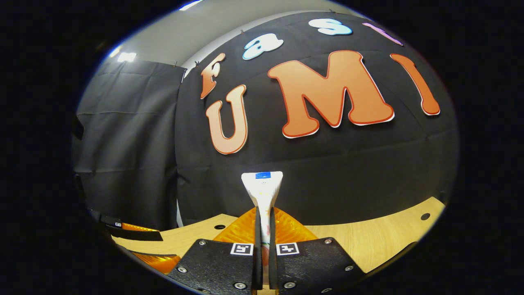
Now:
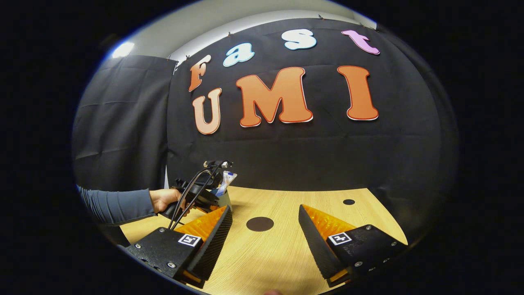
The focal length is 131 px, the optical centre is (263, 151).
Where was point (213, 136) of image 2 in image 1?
[239, 157]
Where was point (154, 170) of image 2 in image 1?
[160, 201]
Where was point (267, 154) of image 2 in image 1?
[334, 180]
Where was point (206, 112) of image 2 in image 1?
[225, 122]
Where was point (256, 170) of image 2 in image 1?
[314, 205]
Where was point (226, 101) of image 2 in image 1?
[254, 101]
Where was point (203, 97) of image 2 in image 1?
[219, 102]
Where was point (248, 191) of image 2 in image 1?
hidden
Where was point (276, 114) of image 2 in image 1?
[344, 112]
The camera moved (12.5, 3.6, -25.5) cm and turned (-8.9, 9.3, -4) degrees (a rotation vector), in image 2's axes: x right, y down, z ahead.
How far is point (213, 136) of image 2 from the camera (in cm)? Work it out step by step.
Same point in image 1: (239, 157)
Lens distortion: small
With the camera's turn undone = (239, 157) rotated by (8.9, -9.3, 4) degrees = (216, 134)
Shift in x = 216 - 213 = 3 px, too small to triangulate
Depth ≈ 75.6 cm
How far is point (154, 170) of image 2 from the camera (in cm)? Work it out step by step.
Same point in image 1: (160, 201)
Lens distortion: too large to triangulate
Depth ≈ 71.5 cm
